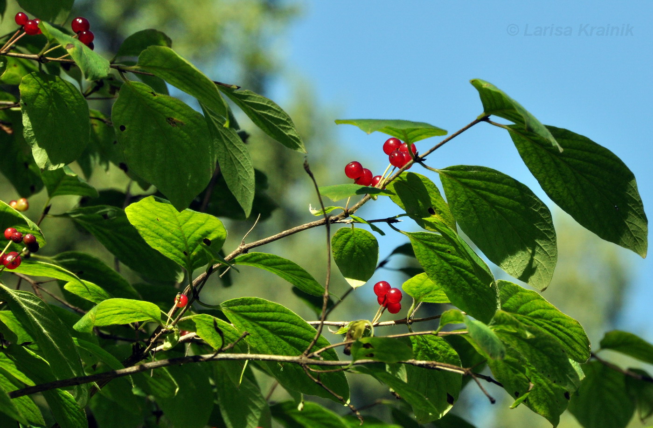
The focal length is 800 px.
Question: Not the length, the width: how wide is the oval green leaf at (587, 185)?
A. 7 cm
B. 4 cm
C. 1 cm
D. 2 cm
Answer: B.

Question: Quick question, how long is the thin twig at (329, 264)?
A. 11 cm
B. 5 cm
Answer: A.

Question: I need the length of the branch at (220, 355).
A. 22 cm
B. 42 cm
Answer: A.

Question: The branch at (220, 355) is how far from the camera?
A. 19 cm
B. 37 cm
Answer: B.

